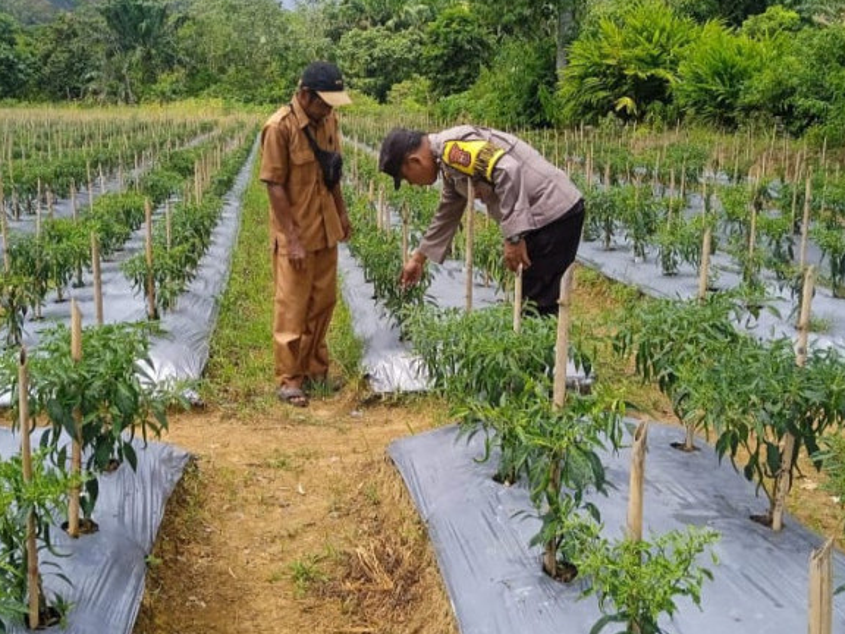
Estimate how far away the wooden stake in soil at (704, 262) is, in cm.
478.9
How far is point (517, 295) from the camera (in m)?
3.84
